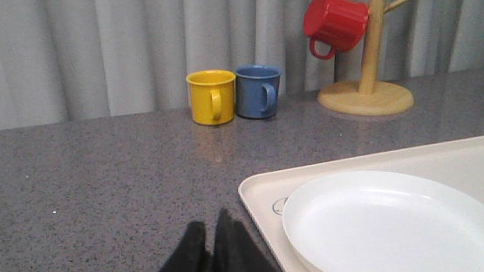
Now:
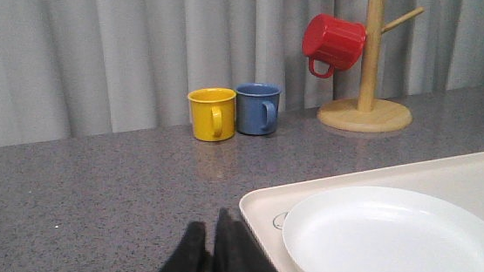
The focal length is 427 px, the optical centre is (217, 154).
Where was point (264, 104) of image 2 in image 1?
[264, 86]
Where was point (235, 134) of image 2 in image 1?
[234, 118]
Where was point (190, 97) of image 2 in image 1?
[189, 79]
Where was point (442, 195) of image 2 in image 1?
[444, 180]
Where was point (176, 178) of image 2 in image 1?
[175, 162]
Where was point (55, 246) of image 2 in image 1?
[53, 231]
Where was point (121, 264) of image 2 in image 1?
[120, 250]
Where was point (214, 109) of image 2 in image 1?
[213, 92]
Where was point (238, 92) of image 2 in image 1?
[238, 75]
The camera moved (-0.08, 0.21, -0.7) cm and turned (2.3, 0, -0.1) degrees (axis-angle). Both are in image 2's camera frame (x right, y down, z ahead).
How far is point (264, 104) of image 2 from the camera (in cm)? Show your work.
In image 1: (264, 86)
Lens distortion: small
Corrected for the turn = (264, 86) rotated by (-2.3, 0, 0.1) degrees = (264, 104)
Disparity in x = 264 - 264 = 0 px, too small to triangulate
Depth ~ 65.5 cm
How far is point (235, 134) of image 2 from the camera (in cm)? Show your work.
In image 1: (234, 118)
Lens distortion: small
Corrected for the turn = (234, 118) rotated by (-2.3, 0, 0.1) degrees = (234, 135)
Disparity in x = 234 - 235 = -1 px, too small to triangulate
Depth ~ 70.0 cm
